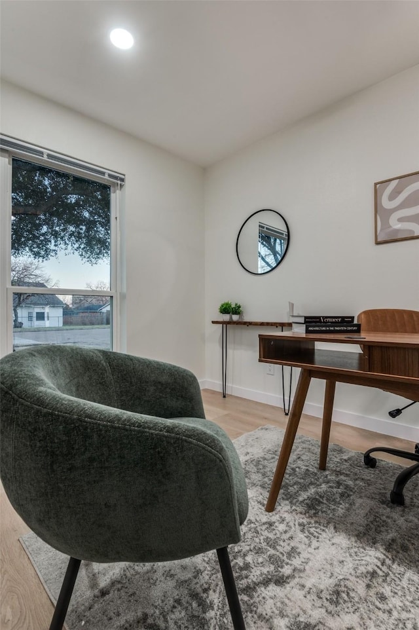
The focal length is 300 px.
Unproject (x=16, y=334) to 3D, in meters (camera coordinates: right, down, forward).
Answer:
(-1.46, 0.15, 2.29)

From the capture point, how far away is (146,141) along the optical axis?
2.96m

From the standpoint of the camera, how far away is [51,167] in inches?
96.8

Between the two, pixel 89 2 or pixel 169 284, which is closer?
pixel 89 2

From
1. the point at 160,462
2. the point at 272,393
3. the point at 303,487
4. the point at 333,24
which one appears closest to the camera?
the point at 160,462

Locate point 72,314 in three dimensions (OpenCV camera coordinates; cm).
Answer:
(-117, -1, 259)

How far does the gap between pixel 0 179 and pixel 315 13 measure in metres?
2.28

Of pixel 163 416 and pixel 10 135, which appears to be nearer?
pixel 163 416

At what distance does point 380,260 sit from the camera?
2.22 m

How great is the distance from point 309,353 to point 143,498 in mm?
1102

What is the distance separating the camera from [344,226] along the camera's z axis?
7.89ft

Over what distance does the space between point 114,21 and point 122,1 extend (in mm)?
130

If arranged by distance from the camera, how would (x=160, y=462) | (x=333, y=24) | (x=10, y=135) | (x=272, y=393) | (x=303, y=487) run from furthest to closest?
(x=272, y=393) → (x=10, y=135) → (x=333, y=24) → (x=303, y=487) → (x=160, y=462)

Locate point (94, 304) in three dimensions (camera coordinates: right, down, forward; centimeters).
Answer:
(-104, -9, 273)

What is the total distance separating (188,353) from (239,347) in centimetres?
57

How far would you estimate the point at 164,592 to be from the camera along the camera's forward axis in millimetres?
934

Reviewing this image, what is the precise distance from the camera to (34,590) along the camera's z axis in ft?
3.15

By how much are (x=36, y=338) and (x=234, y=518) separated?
2.27 metres

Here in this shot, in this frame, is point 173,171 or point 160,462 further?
point 173,171

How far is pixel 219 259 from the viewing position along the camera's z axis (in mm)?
3354

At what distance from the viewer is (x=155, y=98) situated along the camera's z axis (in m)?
2.36

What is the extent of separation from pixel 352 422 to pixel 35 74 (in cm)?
343

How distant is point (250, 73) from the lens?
83.4 inches
